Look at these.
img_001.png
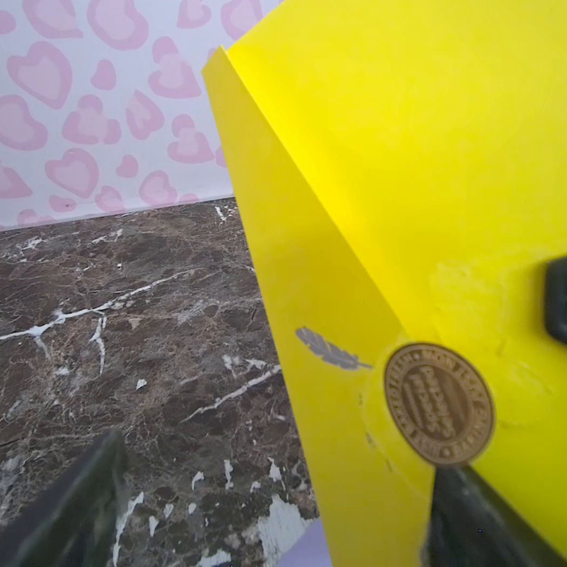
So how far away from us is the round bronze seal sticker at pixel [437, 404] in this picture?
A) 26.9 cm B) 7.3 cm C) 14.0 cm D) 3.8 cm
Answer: B
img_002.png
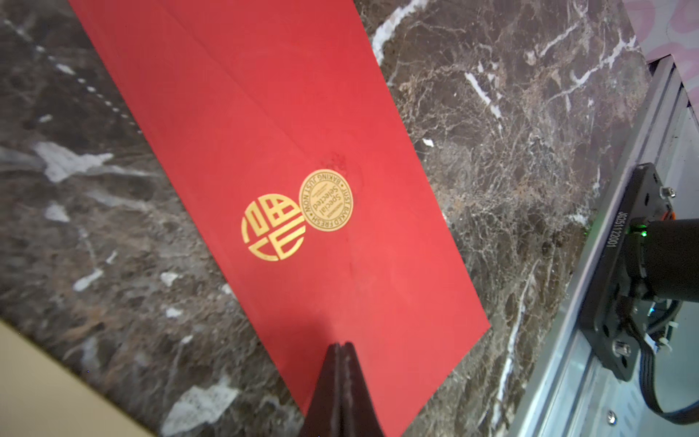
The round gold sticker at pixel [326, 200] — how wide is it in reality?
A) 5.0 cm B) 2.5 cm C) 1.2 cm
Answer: B
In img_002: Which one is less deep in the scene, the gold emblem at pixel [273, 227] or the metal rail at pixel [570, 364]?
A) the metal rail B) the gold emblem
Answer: B
